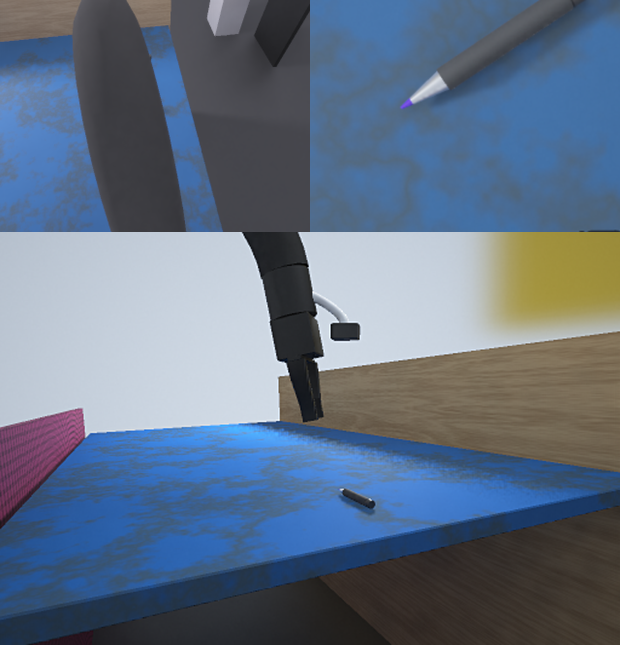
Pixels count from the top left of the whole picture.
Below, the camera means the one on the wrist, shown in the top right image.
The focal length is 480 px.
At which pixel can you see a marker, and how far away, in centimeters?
[504, 39], 22.9 centimeters

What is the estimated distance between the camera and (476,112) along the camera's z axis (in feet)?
0.811

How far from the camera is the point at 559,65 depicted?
0.242 m

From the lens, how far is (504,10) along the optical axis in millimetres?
241

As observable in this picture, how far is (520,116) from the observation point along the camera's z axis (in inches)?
9.69
